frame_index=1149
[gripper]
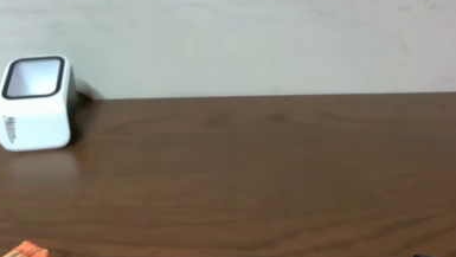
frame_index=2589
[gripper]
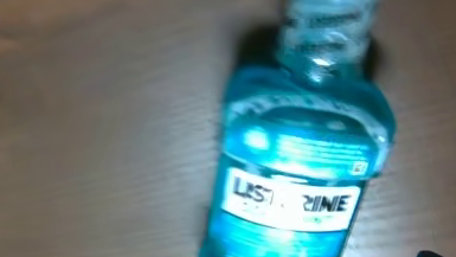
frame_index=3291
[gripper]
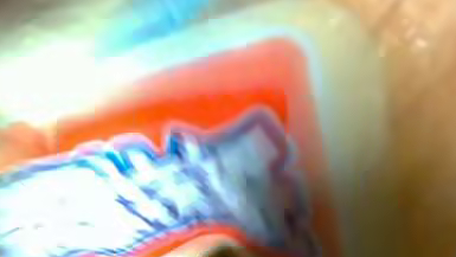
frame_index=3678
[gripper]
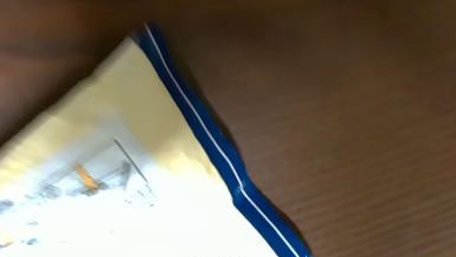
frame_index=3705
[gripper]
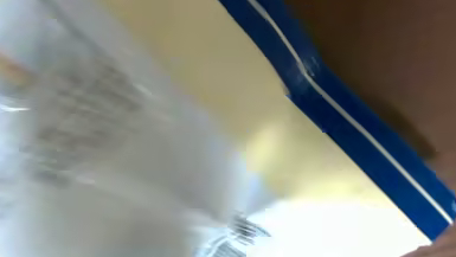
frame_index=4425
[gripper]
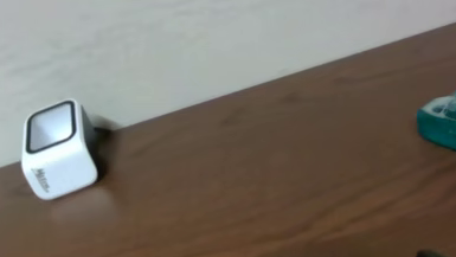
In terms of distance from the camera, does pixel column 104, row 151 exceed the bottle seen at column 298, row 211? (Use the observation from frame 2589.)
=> Yes.
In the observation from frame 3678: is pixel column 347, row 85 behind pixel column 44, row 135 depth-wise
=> Yes.
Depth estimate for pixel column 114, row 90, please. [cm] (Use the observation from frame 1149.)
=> 58.3 cm.
